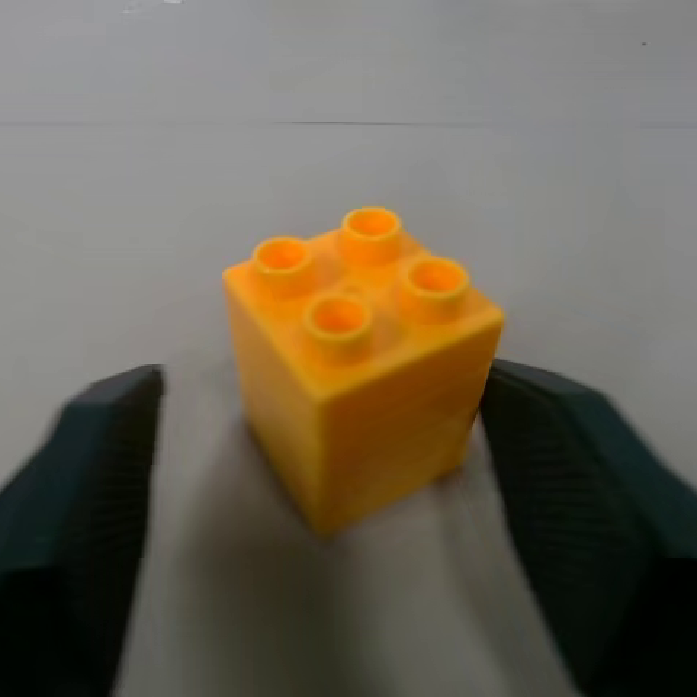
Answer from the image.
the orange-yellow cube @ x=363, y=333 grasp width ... 4.3 cm
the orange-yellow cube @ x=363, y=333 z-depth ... 7.4 cm
